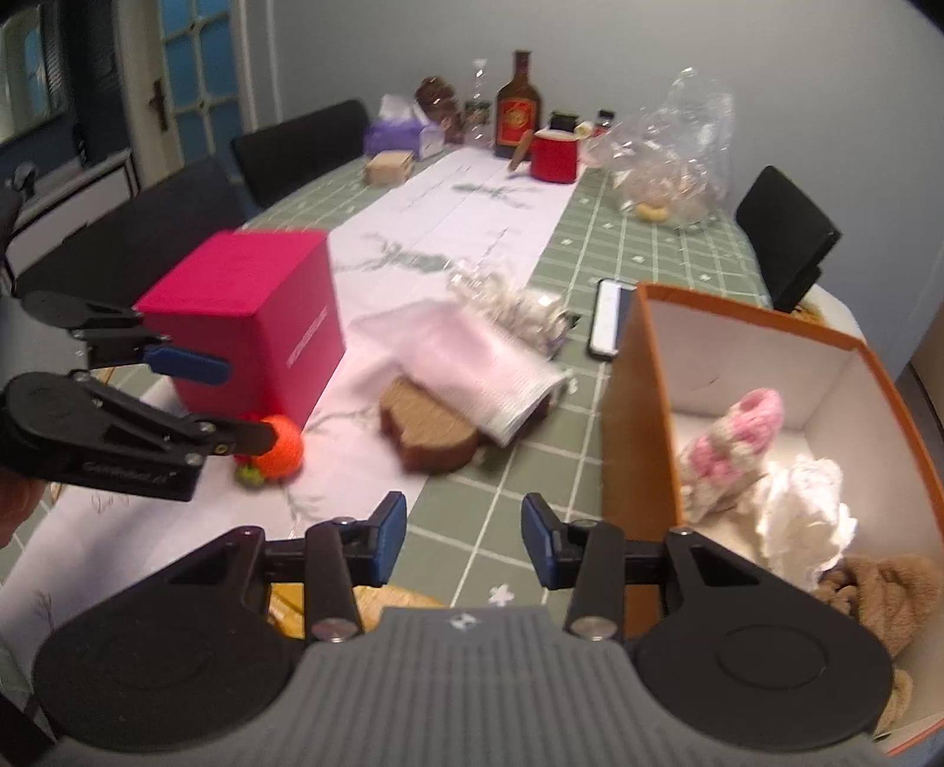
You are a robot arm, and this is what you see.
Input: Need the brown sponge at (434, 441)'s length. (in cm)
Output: About 7.4 centimetres
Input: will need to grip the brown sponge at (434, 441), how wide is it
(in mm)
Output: About 48 millimetres
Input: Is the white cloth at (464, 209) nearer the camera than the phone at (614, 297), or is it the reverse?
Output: The phone
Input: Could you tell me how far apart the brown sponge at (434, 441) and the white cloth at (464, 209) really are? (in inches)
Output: About 18.9 inches
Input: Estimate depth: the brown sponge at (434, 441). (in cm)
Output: About 28.9 centimetres
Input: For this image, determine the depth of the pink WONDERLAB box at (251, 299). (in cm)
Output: About 25.2 centimetres
